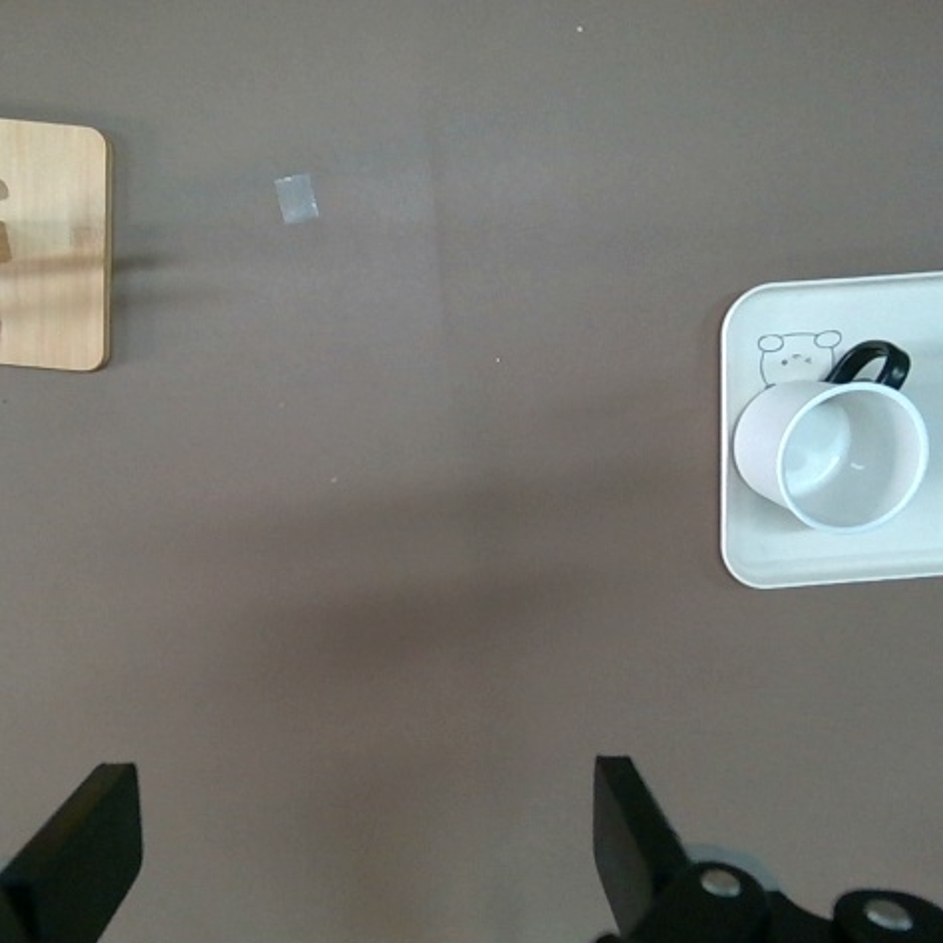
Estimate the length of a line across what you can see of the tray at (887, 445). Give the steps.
Physical span ≈ 22.2 cm
Edges: (876, 278), (897, 578)
Span in pixels = √((897 - 876)² + (578 - 278)²) = 301 px
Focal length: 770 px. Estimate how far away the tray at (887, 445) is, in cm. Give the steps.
Distance = focal length · physical span / span in pixels = 770 · 22.2 / 301 = 56.8 cm
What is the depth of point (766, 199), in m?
0.524
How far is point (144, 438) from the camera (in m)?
0.550
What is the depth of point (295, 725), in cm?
59.3
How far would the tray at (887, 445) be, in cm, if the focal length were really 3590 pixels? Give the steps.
Distance = focal length · physical span / span in pixels = 3590 · 22.2 / 301 = 264.8 cm
